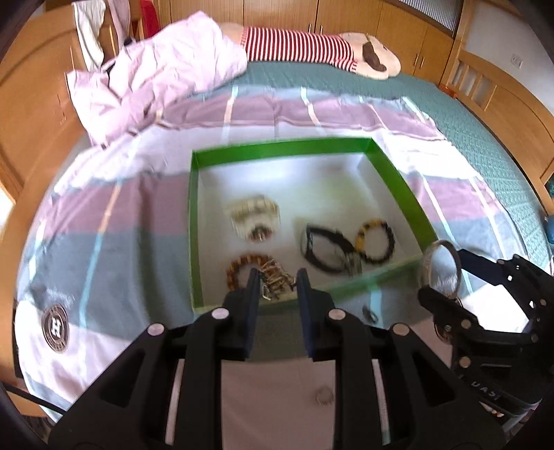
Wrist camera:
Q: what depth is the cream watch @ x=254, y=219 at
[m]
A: Approximately 0.246 metres.
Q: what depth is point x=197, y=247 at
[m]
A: Approximately 0.222 metres.
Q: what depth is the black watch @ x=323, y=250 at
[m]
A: Approximately 0.272 metres.
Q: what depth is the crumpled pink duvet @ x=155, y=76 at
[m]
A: Approximately 0.413 metres.
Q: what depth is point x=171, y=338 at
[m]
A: Approximately 0.067 metres.
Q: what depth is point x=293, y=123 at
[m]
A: Approximately 0.436 metres.
